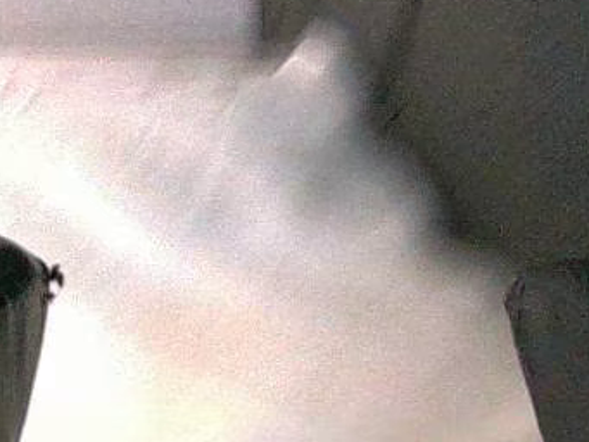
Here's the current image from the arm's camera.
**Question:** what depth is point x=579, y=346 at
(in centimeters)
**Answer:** 8.7

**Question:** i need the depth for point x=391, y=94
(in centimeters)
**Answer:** 40.8

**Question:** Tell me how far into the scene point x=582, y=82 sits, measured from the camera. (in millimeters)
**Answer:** 223

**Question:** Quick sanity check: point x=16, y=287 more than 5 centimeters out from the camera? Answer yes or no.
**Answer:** yes

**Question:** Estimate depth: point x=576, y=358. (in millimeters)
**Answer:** 88

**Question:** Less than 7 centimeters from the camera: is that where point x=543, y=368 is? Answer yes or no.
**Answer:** no

